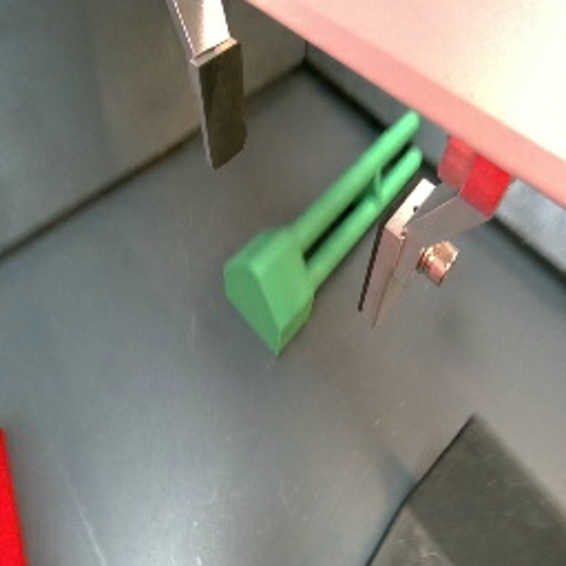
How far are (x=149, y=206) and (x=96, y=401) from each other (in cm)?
9.4

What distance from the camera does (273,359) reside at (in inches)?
6.96

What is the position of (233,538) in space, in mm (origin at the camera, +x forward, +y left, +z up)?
(142, 18, -79)

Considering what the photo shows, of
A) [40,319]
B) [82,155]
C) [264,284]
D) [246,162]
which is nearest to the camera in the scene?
[264,284]

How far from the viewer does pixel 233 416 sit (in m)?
0.163

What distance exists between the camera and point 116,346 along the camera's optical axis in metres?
0.174

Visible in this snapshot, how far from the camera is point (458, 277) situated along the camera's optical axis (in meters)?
0.207

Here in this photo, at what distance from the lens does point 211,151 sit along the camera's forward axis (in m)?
0.150

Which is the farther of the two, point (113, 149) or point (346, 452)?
point (113, 149)

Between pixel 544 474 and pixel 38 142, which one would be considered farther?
pixel 38 142

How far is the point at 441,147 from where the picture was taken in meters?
0.231

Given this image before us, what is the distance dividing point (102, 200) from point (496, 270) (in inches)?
9.70

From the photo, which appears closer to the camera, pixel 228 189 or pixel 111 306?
pixel 111 306

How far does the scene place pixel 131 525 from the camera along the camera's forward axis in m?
0.141

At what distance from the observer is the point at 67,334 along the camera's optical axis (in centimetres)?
17.5

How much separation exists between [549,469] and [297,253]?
0.142 m

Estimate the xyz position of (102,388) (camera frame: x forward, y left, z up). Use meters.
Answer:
(0.164, 0.083, -0.038)

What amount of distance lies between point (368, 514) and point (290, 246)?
0.095 metres

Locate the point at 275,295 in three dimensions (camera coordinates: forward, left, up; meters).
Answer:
(0.158, 0.001, -0.004)

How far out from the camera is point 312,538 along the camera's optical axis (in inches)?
5.65

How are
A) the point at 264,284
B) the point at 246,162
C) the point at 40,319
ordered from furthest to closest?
the point at 246,162 > the point at 40,319 > the point at 264,284

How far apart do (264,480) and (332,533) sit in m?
0.033

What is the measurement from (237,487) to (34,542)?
81 mm
